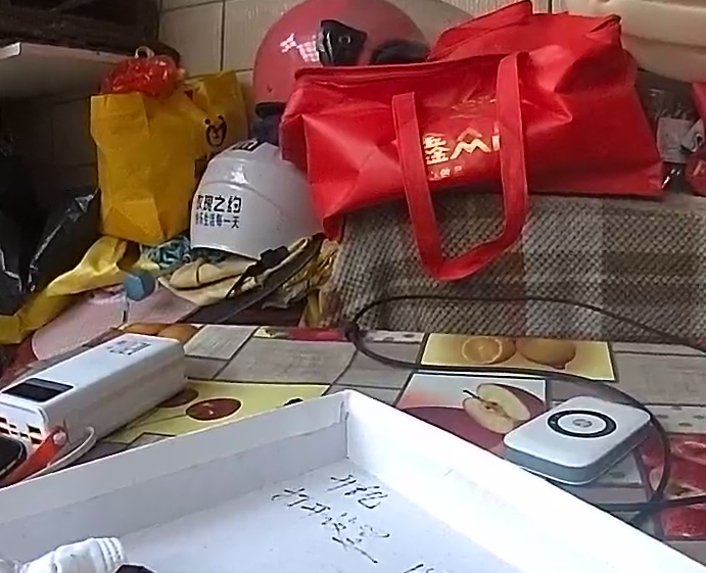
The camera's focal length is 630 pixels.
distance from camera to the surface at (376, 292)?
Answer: around 69.5 centimetres
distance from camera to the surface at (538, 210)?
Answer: around 61.9 centimetres
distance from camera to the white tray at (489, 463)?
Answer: around 25.2 centimetres
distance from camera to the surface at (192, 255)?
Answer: around 84.2 centimetres
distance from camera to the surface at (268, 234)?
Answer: around 80.7 centimetres
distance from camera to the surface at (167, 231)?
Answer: around 86.4 centimetres
